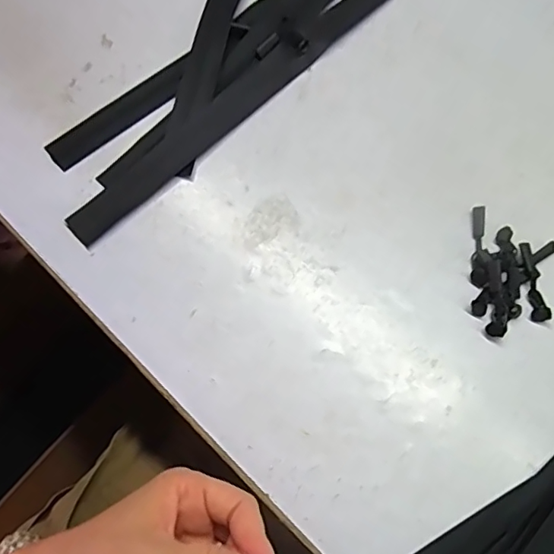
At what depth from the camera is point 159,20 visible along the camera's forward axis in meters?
0.475

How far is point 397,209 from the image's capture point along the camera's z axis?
417 mm

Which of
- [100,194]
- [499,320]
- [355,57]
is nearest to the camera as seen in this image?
[499,320]

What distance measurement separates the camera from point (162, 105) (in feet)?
1.477

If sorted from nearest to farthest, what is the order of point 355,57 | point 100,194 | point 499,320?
point 499,320 → point 100,194 → point 355,57

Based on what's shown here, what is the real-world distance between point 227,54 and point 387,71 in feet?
0.456

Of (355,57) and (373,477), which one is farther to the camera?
(355,57)

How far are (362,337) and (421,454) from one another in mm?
92

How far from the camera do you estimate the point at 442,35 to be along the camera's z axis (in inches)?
18.76

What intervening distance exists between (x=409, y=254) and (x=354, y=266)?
0.044m

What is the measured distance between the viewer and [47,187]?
0.421m

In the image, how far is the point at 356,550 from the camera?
1.072 ft

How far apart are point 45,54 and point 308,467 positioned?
41.0 cm

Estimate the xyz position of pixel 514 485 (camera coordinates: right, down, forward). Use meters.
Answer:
(0.164, 0.144, 0.341)

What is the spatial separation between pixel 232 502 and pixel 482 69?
16.25 inches

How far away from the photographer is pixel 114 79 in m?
0.463

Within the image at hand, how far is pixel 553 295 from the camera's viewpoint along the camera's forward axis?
0.383 meters

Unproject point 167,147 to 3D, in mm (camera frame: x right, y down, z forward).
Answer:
(-89, -105, 434)

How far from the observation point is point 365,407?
1.183 feet

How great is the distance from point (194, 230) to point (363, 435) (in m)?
0.202

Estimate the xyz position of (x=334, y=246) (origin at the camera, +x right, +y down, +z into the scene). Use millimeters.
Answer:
(45, -23, 405)

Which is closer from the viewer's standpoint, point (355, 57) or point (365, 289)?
point (365, 289)

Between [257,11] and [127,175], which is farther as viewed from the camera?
[257,11]
